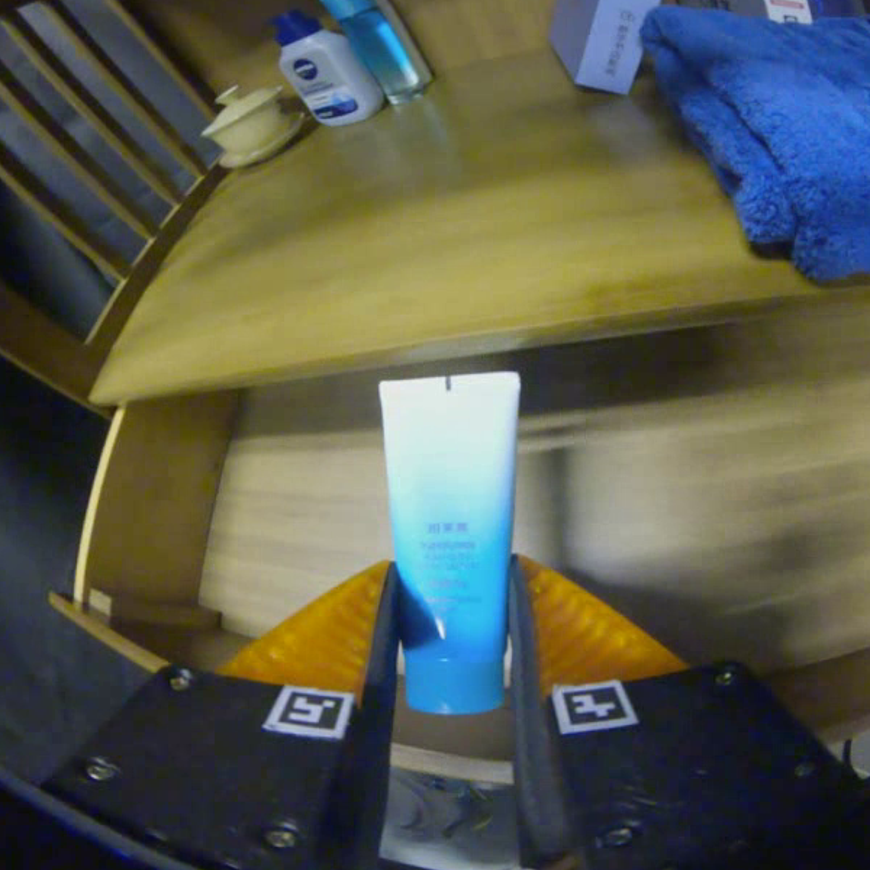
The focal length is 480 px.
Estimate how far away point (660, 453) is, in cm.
24.0
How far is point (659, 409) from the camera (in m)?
0.25
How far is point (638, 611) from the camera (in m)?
0.20
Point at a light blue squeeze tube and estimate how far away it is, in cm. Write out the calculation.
Location: (450, 413)
Endpoints: (393, 543), (511, 543)
Span in the image = 511 - 393 = 118 px
Real span: about 3.3 cm
Distance from the camera = focal length * real span / span in the image = 480 * 3.3 / 118 = 13.4 cm
